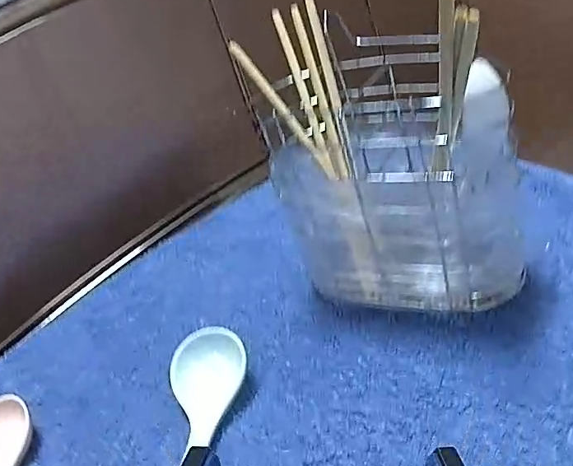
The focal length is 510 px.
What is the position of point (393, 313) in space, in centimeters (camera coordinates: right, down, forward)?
(6.7, 4.9, 30.6)

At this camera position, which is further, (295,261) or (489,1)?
(489,1)

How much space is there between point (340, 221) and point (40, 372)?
0.281 meters

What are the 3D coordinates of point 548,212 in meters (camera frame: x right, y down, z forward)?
(0.194, -0.022, 0.344)

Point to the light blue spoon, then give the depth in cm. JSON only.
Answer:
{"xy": [208, 376], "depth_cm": 28.6}

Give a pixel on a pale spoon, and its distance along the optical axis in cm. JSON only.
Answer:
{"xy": [488, 104], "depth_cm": 22.0}

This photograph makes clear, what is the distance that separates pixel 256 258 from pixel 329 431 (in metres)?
0.192

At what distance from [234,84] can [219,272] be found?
343 millimetres

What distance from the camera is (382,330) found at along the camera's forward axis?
297 millimetres

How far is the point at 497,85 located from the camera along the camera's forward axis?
21.9cm

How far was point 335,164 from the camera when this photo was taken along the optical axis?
0.893ft

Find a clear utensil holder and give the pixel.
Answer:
[406, 220]

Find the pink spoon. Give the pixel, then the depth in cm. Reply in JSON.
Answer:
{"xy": [2, 442], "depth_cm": 29.1}

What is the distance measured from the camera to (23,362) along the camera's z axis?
397 mm

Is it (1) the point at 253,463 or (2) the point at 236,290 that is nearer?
(1) the point at 253,463

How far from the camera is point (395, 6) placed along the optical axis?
0.831m

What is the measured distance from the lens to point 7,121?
0.481 m

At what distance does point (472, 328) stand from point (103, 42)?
19.54 inches

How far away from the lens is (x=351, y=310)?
32.1cm

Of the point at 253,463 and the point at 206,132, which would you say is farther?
the point at 206,132

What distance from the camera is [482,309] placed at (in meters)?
0.282
